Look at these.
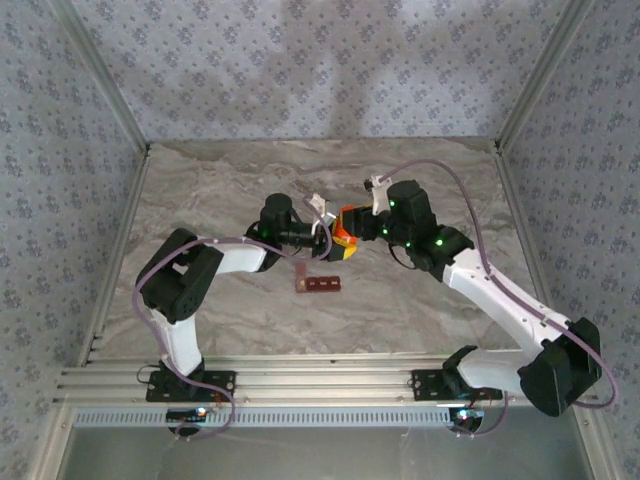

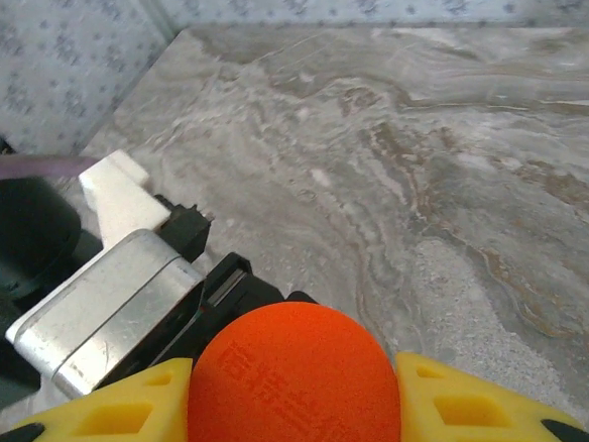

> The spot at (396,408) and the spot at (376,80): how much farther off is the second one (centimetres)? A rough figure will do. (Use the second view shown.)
approximately 43 centimetres
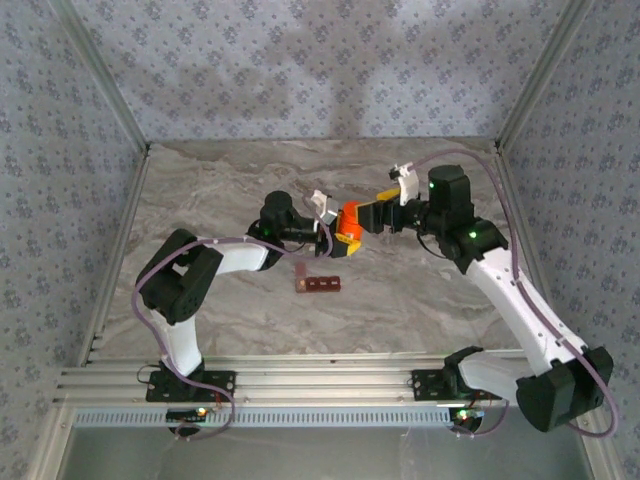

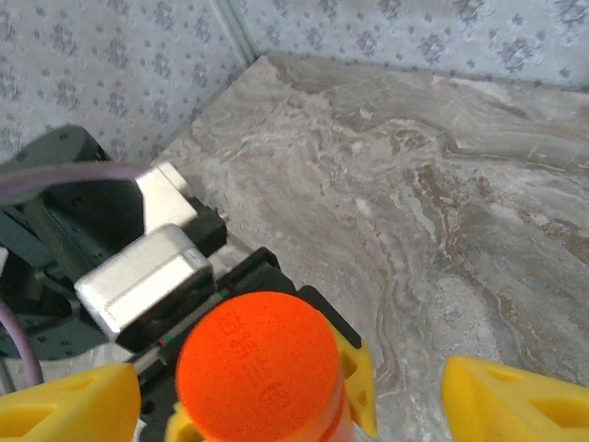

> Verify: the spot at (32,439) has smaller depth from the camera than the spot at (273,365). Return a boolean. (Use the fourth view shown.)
true
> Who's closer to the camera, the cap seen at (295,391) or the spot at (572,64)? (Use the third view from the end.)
the cap seen at (295,391)
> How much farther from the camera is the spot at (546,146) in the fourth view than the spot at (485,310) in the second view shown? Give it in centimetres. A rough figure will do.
14 centimetres
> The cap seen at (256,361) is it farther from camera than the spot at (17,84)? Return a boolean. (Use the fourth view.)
false
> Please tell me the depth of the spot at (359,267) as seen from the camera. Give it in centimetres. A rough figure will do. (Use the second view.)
approximately 37 centimetres
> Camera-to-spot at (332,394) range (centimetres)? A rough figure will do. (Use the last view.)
approximately 11 centimetres
